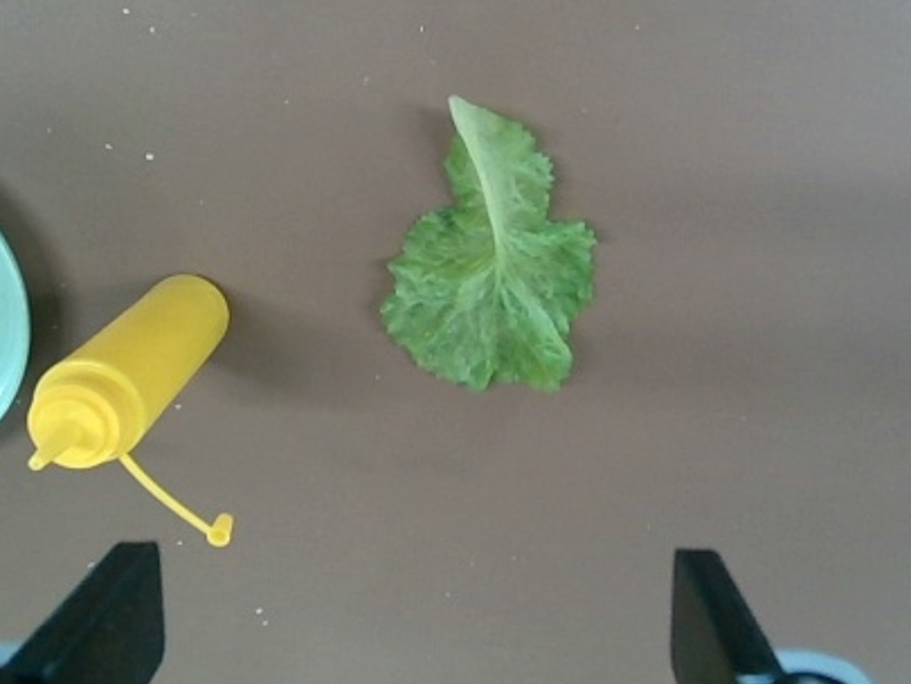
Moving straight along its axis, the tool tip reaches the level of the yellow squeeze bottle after 0.190 meters.
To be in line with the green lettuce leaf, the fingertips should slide 0.020 meters to the right.
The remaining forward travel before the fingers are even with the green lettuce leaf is 0.313 meters.
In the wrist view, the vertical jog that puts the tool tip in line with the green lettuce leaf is 0.008 meters up.
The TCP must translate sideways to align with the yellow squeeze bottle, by 0.144 meters to the left.
